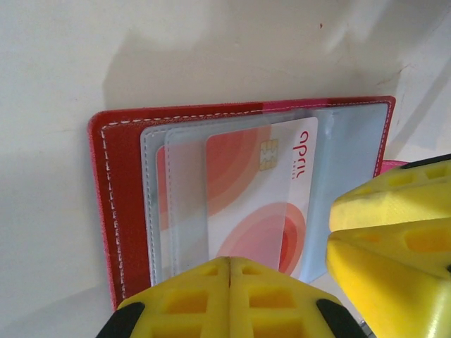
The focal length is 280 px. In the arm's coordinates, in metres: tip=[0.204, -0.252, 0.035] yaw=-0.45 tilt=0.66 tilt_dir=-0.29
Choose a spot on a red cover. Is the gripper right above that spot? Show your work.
Red cover: at (115, 130)
Going straight down, the gripper lands at: (210, 254)
Gap right in the image ~ -0.027 m
Gap up in the image ~ 0.050 m
Image right, in the arm's axes = (cos(yaw), sin(yaw)) = (cos(-0.45), sin(-0.45)) = (0.900, -0.435)
Image up, in the arm's axes = (-sin(yaw), cos(yaw)) = (0.435, 0.900)
Move = gap right * image right + gap up * image up = -0.027 * (0.900, -0.435) + 0.050 * (0.435, 0.900) = (-0.003, 0.057) m
Goal = tip + move = (0.204, -0.252) + (-0.003, 0.057) = (0.201, -0.195) m
Length of the move = sqrt((-0.003)**2 + 0.057**2) = 0.057 m
Lined up (within 0.02 m)? 0.057 >= 0.02, so no
